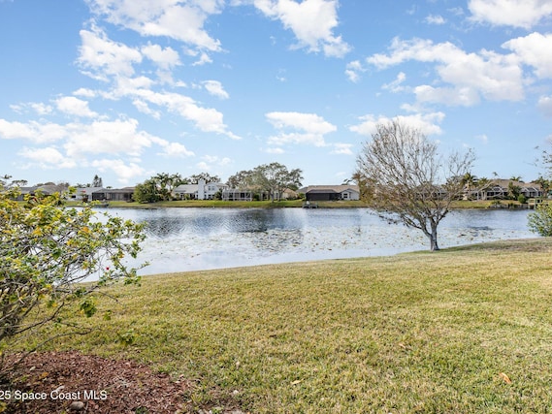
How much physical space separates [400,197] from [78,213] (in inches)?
553

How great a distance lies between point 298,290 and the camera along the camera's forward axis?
21.9 feet

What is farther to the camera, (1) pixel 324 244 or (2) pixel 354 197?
(2) pixel 354 197

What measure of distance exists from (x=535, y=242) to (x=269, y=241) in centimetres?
1289

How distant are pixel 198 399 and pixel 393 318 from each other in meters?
3.15

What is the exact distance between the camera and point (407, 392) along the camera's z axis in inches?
128

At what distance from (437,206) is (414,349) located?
12.0 m

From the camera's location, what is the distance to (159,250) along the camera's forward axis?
17.4 metres

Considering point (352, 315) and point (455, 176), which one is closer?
point (352, 315)

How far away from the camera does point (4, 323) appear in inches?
113

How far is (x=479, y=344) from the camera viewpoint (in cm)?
411

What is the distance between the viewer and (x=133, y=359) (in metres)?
3.91

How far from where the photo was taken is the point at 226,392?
3311mm

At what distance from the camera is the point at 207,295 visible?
6572 mm

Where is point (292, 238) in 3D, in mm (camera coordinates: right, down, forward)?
(1095, 2042, 21617)

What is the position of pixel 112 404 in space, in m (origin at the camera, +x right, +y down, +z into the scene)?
(-1.45, 1.76, 2.98)

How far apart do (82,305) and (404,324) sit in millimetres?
4130

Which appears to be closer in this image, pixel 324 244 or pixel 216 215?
pixel 324 244

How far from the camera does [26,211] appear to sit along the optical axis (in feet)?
11.0

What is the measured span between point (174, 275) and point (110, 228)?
621 centimetres

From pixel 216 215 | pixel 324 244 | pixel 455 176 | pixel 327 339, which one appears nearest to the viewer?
pixel 327 339

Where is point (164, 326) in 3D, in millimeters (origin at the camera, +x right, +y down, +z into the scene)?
(-1643, 1765, 4931)

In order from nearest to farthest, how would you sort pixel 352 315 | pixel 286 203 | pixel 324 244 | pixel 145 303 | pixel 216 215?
pixel 352 315 → pixel 145 303 → pixel 324 244 → pixel 216 215 → pixel 286 203
